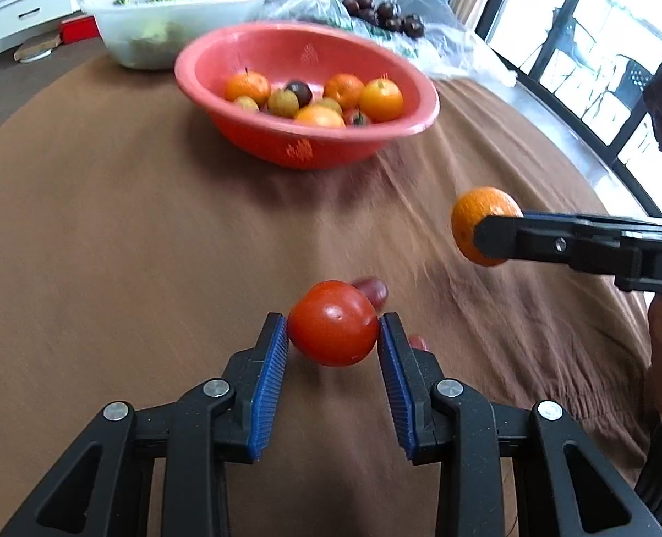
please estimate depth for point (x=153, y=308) 15.4 centimeters
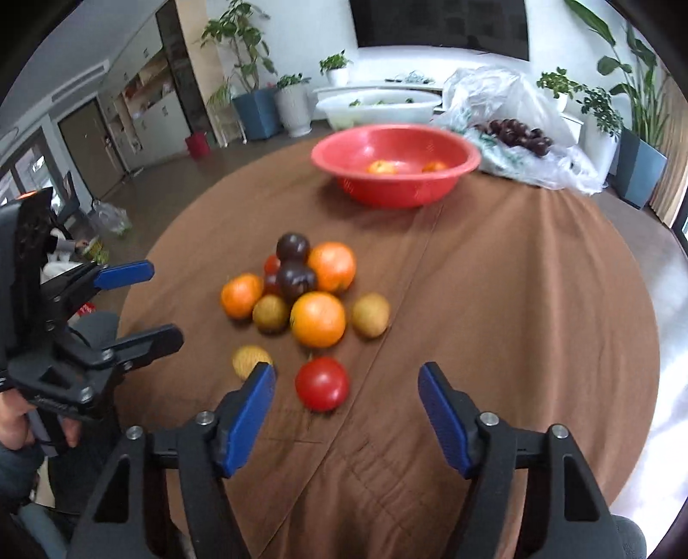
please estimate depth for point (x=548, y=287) 16.8 centimeters
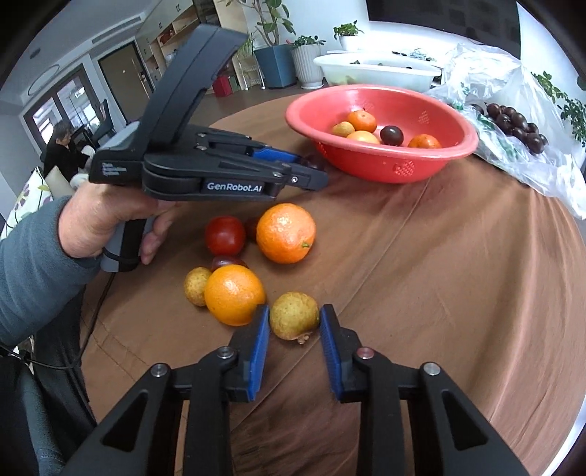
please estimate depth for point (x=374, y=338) 11.8 centimeters
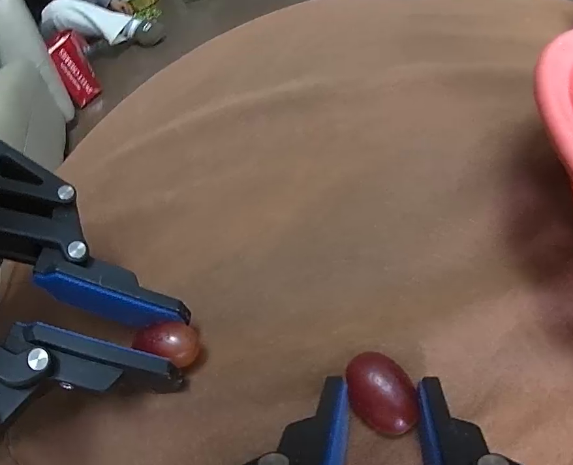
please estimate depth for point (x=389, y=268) 14.7 centimeters
